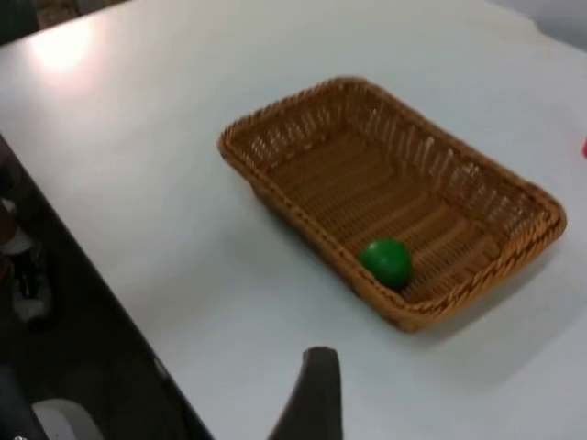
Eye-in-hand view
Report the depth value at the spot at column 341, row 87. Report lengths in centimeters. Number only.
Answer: 60.6
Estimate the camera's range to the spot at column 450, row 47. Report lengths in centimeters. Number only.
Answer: 76.8
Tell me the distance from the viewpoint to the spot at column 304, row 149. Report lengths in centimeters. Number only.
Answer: 60.7
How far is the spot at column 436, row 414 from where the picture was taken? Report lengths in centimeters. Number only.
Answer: 40.3
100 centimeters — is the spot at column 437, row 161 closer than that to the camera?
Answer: Yes.
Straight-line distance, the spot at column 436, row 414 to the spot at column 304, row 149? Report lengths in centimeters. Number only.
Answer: 31.5
